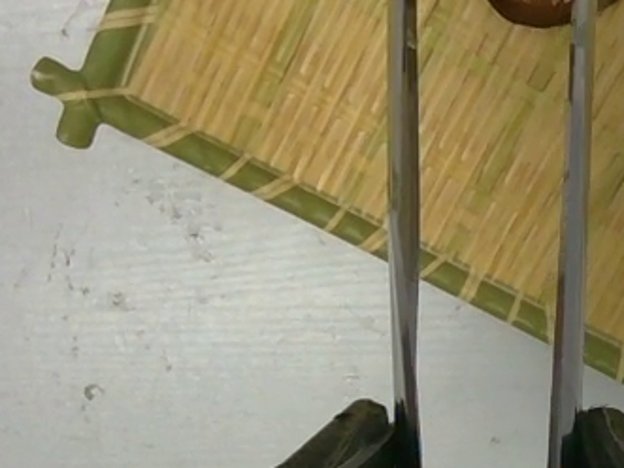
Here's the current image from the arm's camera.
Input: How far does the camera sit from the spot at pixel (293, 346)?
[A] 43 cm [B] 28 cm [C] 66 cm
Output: [B]
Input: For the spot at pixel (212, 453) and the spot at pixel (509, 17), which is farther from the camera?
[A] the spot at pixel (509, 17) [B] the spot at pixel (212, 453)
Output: [B]
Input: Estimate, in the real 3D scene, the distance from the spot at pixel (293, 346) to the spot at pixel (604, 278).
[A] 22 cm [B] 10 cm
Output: [B]
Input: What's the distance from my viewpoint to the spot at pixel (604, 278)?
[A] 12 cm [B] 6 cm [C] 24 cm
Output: [C]
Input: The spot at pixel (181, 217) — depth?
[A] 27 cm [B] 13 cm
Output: [A]
